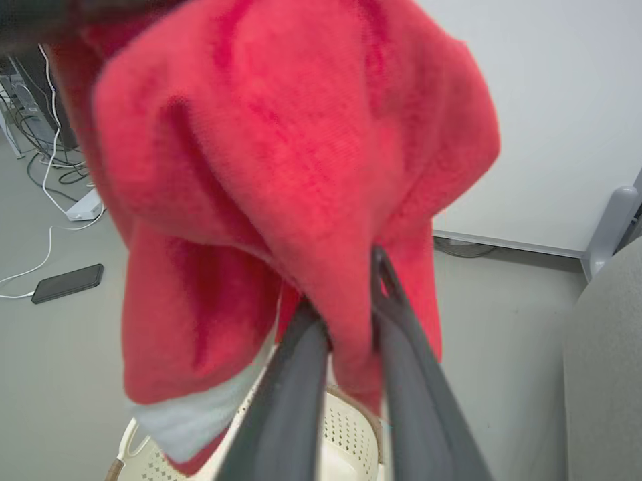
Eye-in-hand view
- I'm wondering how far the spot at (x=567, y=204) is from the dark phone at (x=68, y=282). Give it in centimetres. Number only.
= 116.4
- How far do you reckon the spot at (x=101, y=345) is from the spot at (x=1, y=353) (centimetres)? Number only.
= 23.8
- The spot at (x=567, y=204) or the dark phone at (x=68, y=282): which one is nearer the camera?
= spot at (x=567, y=204)
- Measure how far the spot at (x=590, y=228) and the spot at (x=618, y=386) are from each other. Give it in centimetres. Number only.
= 43.4
